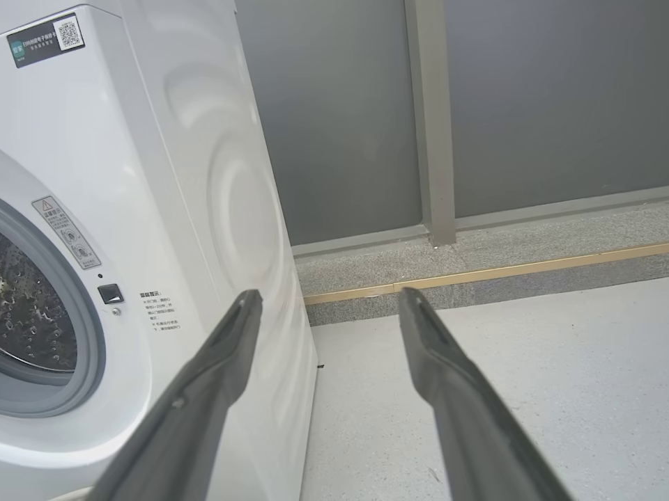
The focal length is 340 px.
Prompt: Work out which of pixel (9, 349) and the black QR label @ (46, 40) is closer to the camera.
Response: The black QR label @ (46, 40) sits closer.

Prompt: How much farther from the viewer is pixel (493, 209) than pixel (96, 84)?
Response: Pixel (493, 209) sits 109.2 cm further back.

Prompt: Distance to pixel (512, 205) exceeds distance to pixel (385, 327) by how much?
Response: It's 28.7 cm farther away.

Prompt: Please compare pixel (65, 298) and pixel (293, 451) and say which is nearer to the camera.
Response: pixel (65, 298)

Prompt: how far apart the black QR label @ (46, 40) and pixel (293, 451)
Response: Straight line: 64.2 cm.

